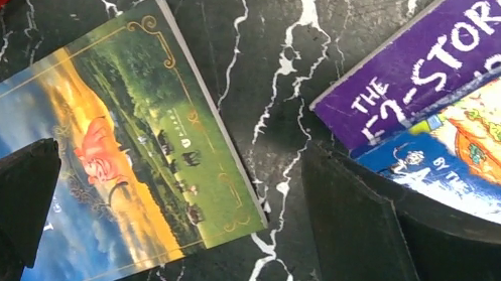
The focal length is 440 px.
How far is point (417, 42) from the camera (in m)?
0.200
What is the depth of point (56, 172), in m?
0.149
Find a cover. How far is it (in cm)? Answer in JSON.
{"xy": [155, 201], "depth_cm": 26.4}
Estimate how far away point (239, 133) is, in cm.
25.4
